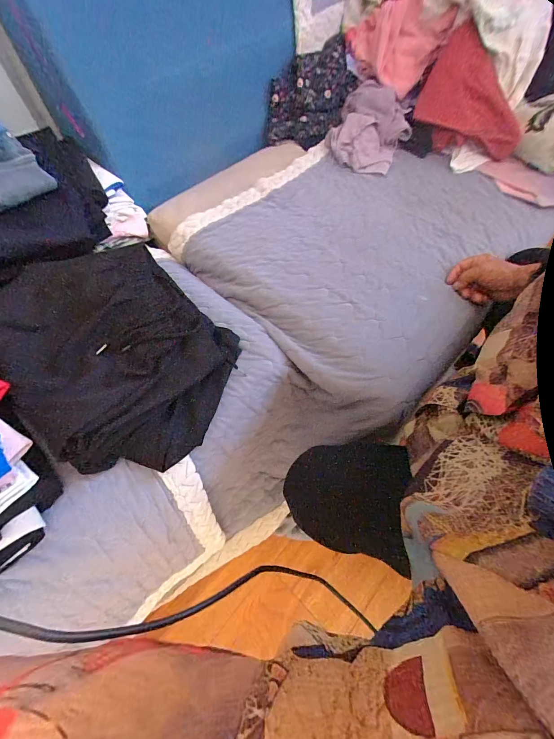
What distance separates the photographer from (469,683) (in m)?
0.110

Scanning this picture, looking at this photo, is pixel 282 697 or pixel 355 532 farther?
pixel 355 532

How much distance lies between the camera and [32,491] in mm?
354

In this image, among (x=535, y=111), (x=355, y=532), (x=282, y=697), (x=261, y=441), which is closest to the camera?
(x=282, y=697)

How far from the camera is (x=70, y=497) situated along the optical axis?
1.248 feet

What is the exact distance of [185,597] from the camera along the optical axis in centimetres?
69.6

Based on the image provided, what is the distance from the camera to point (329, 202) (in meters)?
0.676

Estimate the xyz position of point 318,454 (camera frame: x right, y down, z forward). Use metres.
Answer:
(0.065, 0.131, 0.478)

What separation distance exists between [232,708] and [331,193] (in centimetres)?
78.9

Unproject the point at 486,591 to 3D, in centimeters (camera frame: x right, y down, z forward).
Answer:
(8.3, 8.8, 12.2)

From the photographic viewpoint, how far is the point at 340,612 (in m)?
0.633

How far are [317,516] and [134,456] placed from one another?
25.8 cm

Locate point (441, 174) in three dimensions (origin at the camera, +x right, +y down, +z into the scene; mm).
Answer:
(393, -465, 739)

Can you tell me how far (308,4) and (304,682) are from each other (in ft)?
3.779

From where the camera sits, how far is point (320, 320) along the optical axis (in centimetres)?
51.7

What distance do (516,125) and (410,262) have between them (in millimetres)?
500

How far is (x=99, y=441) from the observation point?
37.8 cm

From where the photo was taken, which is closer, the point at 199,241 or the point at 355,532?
the point at 355,532

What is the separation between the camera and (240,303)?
0.561 metres

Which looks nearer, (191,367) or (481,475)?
(481,475)

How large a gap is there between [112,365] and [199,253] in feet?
0.989

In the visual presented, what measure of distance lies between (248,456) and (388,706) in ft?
1.667

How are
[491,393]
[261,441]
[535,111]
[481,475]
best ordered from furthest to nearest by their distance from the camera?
1. [535,111]
2. [261,441]
3. [491,393]
4. [481,475]
